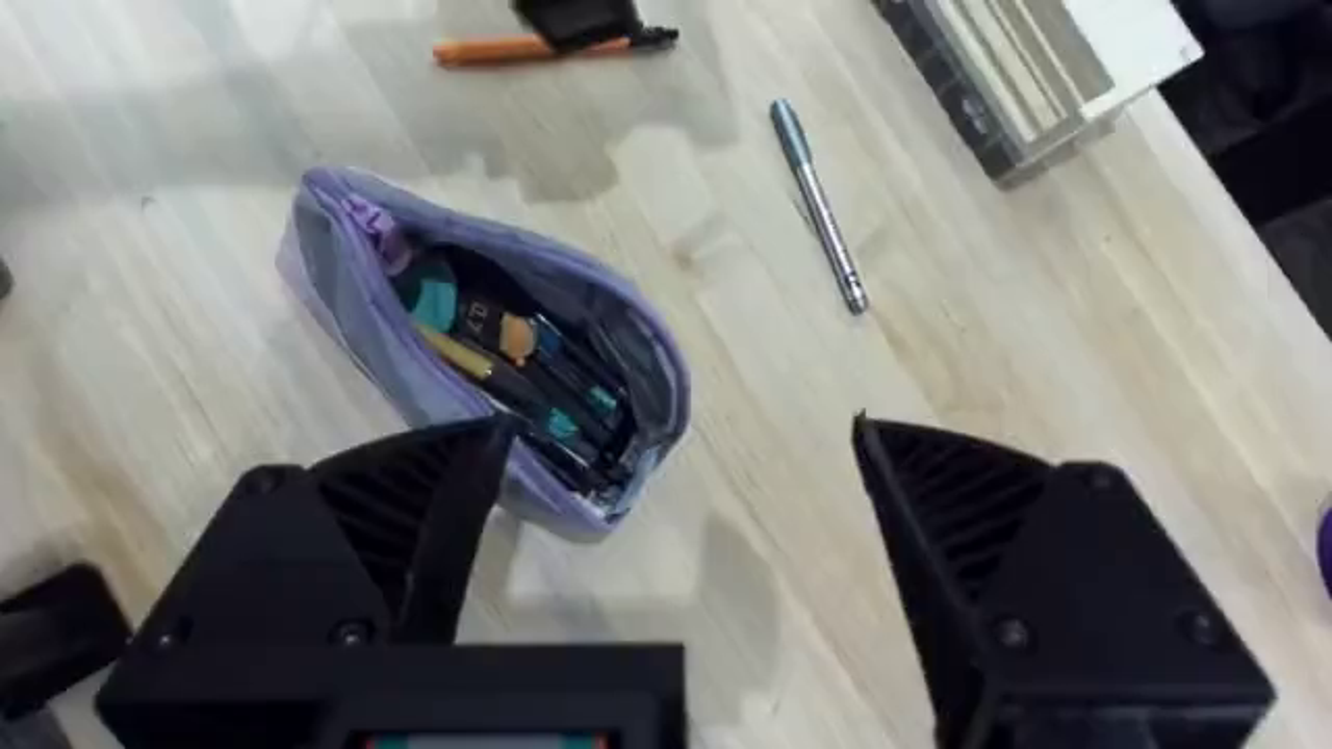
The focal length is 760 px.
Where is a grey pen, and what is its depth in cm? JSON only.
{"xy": [818, 204], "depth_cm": 47.2}
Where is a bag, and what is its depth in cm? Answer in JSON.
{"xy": [500, 356], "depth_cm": 37.8}
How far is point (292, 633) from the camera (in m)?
0.11
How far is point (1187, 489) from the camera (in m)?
0.50
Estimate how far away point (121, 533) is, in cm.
35.2
